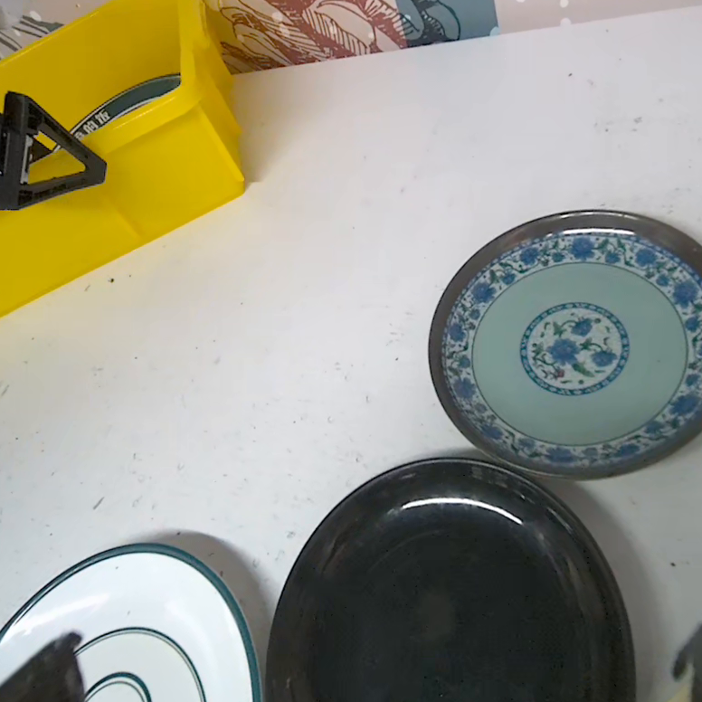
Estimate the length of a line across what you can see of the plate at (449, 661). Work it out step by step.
Physical span: about 14.9 cm
Edge pixels: (267, 665), (633, 663)
Span in the image = sqrt((633 - 267)^2 + (665 - 663)^2) = 366 px
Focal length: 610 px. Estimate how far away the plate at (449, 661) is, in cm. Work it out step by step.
Distance = focal length * physical span / span in the image = 610 * 14.9 / 366 = 24.8 cm
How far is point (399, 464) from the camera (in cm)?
31.8
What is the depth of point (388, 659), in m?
0.264
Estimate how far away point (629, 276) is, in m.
0.328
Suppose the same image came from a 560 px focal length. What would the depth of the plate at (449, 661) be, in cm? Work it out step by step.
Distance = focal length * physical span / span in the image = 560 * 14.9 / 366 = 22.8 cm
